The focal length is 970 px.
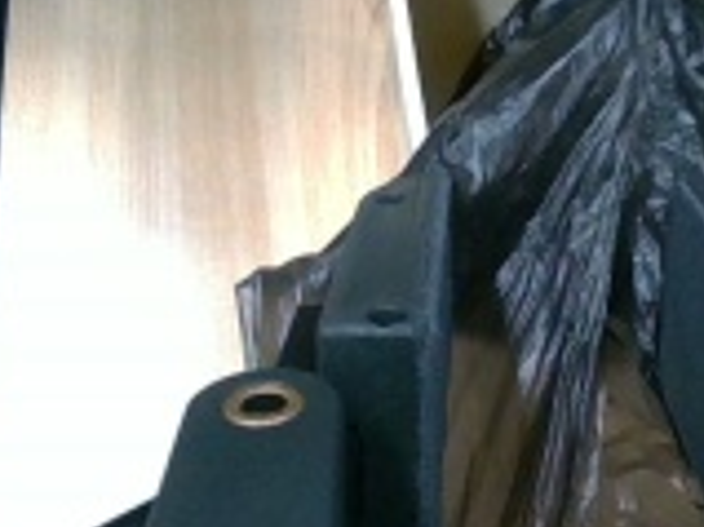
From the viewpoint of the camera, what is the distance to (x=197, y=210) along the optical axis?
0.298m

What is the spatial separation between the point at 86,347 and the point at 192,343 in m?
0.029

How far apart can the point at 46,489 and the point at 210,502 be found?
21.2 cm

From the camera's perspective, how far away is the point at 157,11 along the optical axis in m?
0.335

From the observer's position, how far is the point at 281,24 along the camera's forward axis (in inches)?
13.07

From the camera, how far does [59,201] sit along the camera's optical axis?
299 millimetres

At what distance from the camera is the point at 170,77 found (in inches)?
12.65

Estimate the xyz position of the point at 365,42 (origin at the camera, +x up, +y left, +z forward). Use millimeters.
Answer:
(76, -5, 327)

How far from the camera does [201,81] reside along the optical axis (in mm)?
321

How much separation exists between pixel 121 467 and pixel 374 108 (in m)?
0.134

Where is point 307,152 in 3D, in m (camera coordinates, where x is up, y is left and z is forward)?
(0.035, 0.013, 0.307)

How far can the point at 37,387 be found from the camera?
0.272 m

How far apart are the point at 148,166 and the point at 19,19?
0.252ft

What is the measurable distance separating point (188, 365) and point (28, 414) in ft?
0.139

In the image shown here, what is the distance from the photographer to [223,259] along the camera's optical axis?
0.289 m

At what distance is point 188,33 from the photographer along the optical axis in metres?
0.330

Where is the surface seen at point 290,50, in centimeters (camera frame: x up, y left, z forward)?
(7.2, 2.0, 32.6)
